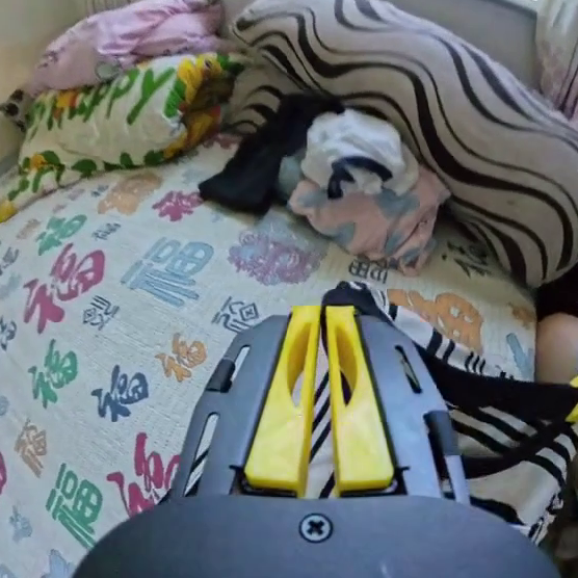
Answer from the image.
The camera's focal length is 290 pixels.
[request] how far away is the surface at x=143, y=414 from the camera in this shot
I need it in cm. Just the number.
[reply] 35.0
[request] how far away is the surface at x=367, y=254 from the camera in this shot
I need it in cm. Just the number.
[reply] 50.3
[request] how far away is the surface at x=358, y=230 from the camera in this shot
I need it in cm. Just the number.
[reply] 49.4
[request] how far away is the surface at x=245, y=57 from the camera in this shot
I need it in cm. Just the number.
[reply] 83.4
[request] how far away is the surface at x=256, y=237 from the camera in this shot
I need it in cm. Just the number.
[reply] 55.0
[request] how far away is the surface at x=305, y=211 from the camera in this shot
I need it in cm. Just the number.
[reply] 53.6
